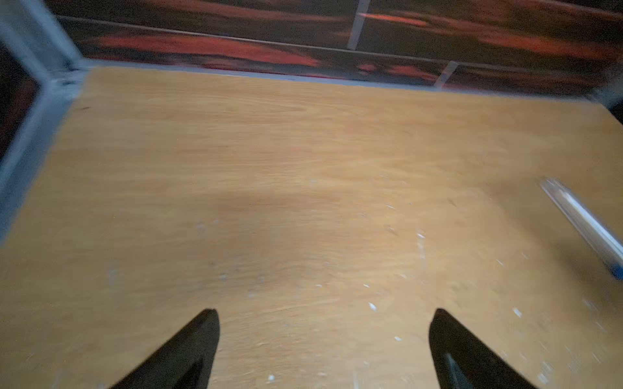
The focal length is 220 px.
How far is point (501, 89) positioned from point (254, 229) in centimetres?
63.5

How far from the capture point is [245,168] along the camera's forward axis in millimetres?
294

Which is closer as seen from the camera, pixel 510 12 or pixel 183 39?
pixel 183 39

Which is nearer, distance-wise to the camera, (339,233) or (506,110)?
(339,233)

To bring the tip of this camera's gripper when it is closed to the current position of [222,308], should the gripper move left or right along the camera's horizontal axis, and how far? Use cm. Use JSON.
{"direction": "left", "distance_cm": 9.6}

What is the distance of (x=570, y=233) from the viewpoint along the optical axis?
345mm

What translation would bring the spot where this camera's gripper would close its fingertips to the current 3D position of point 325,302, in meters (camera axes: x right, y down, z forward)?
(0.007, 0.057, 0.142)

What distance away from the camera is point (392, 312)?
0.245 meters

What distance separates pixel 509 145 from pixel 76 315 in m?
0.659

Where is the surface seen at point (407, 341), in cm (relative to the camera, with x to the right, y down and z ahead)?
(9.4, 14.5, 23.4)

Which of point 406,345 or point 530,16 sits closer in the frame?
point 406,345

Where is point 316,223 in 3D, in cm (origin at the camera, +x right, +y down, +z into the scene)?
(-0.3, 3.1, 27.7)

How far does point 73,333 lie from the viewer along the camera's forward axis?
188 millimetres

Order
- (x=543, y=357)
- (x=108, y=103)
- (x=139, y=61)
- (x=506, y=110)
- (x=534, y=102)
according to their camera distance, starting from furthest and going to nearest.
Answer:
(x=534, y=102) > (x=506, y=110) > (x=139, y=61) > (x=108, y=103) > (x=543, y=357)

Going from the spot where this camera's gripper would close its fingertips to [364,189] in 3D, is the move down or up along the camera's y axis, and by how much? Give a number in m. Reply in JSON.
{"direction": "up", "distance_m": 0.060}

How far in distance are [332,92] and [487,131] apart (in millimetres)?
315

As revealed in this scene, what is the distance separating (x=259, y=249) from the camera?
0.818ft

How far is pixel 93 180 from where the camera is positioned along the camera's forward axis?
0.250 m

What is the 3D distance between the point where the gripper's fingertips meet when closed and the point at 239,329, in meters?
0.156

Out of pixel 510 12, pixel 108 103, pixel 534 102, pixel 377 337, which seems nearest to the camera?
pixel 377 337

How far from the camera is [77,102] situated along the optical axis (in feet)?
0.972

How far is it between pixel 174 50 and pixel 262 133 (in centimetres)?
18.3

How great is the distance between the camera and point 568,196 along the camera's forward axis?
0.375 metres

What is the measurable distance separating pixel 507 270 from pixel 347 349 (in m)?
0.245

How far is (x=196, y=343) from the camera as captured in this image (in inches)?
3.03

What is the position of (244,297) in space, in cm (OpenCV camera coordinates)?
(-7.7, 9.7, 22.4)

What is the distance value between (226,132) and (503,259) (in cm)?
42.4
